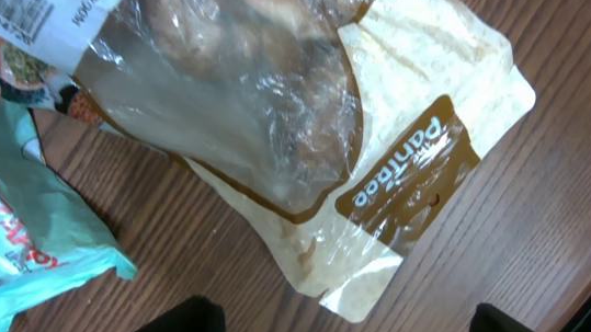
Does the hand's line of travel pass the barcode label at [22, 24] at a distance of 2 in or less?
nope
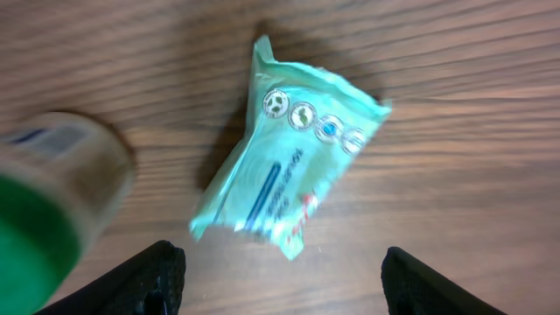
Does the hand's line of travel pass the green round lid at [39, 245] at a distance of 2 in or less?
nope
